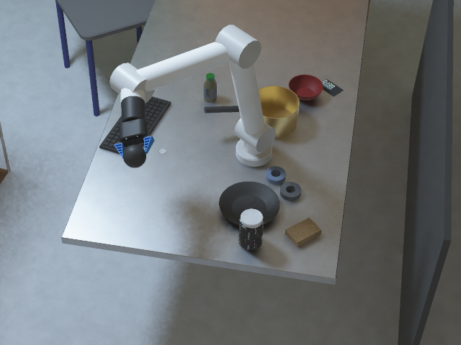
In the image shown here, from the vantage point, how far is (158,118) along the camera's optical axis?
3231mm

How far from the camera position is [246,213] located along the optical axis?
2.794m

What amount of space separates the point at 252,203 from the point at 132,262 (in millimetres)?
831

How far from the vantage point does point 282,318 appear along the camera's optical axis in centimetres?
345.8

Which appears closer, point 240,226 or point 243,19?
point 240,226

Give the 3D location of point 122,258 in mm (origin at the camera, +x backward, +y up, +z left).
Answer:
(-3640, -339, 424)

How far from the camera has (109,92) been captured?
4.323 meters

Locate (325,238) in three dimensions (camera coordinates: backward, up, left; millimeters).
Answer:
(-2887, -208, -296)

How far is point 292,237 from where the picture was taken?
9.380 feet

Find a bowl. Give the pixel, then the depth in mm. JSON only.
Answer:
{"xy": [306, 86], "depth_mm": 3380}

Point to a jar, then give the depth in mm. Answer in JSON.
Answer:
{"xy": [251, 229], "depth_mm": 2773}

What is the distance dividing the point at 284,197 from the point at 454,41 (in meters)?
2.054

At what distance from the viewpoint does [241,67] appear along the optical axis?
2700 mm

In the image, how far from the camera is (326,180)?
3.062 m

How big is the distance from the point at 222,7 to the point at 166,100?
2.023 feet

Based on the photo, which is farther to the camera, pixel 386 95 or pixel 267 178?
pixel 386 95

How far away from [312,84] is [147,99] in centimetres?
80.7

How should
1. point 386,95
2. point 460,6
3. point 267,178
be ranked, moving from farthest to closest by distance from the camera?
1. point 460,6
2. point 386,95
3. point 267,178

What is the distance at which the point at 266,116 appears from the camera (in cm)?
326.9
